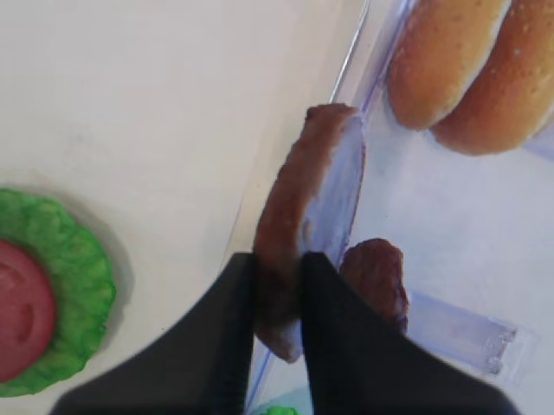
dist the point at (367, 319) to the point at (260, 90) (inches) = 7.9
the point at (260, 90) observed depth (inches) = 10.3
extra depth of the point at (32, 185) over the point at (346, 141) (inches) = 5.0
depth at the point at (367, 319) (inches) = 3.3
